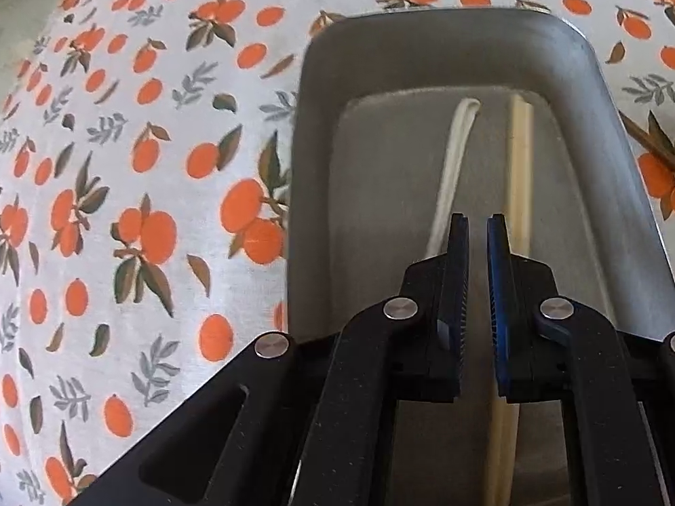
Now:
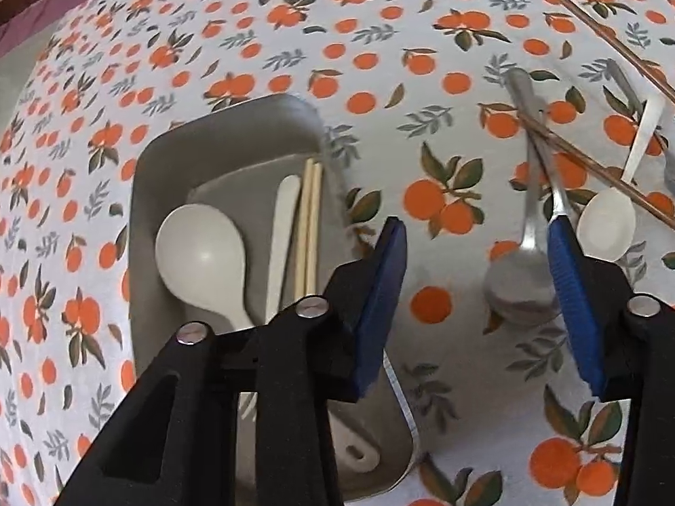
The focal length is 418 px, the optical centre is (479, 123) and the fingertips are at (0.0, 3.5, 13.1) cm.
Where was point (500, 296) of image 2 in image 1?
out of view
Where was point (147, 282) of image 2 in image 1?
[307, 202]
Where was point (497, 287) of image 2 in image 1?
out of view
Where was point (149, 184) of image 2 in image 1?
[319, 76]
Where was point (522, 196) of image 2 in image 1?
out of view
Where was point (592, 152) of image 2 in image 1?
out of view
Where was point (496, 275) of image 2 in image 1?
out of view
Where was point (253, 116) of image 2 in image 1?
[484, 28]
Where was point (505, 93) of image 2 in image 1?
out of view
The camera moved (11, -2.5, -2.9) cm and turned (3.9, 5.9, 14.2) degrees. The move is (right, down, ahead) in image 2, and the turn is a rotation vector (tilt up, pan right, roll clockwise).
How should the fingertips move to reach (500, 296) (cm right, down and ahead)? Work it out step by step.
Same point in image 1: out of view, so can't triangulate
Estimated depth ≈ 19.6 cm
Right of the camera ≈ 1.1 cm
Down from the camera ≈ 8.6 cm
Offset = (right, down, depth) − fingertips = (1.1, 8.6, 19.6) − (0.0, 3.5, 13.1) = (1.1, 5.1, 6.5) cm
Would closing now pinch that exact spot? no
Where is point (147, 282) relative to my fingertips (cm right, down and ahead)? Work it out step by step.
Same point in image 1: (307, 202)
Lens distortion: too large to triangulate
Estimated depth ≈ 15.5 cm
Right of the camera ≈ -17.4 cm
Down from the camera ≈ 8.3 cm
Offset = (right, down, depth) − fingertips = (-17.4, 8.3, 15.5) − (0.0, 3.5, 13.1) = (-17.4, 4.8, 2.4) cm
Would closing now pinch that exact spot? no
